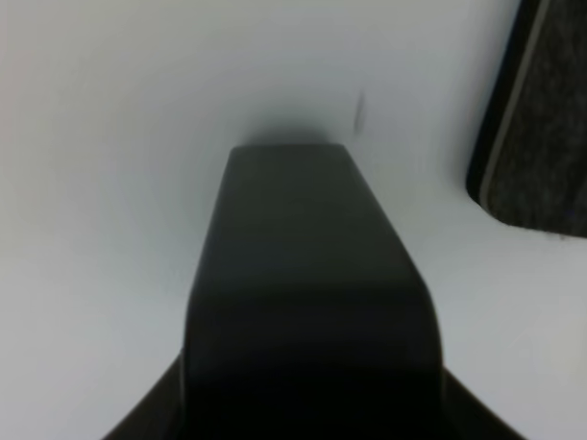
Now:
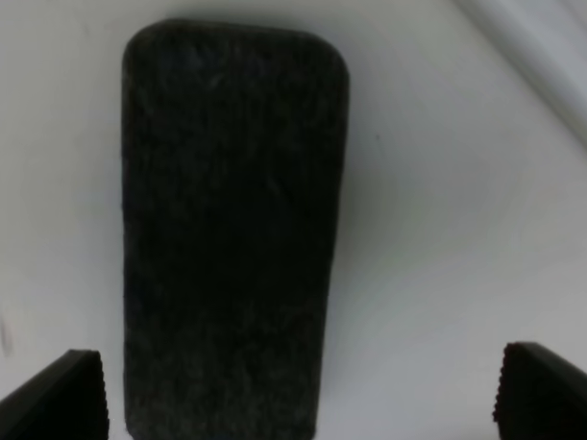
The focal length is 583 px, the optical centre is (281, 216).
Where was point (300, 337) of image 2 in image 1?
out of view
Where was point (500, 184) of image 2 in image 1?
out of view
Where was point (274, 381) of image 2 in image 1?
out of view
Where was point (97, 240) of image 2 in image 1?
[452, 24]
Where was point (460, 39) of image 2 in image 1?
out of view
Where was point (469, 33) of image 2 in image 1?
out of view
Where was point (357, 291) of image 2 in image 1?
out of view
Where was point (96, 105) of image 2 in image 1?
out of view
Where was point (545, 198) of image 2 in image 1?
out of view
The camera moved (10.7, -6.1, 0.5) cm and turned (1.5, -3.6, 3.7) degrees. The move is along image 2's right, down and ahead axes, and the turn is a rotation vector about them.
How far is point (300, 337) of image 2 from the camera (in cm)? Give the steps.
In image 1: out of view, so can't triangulate
Estimated depth ≈ 15.1 cm
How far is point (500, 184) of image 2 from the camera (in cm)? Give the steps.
In image 1: out of view, so can't triangulate
Estimated depth ≈ 16.2 cm
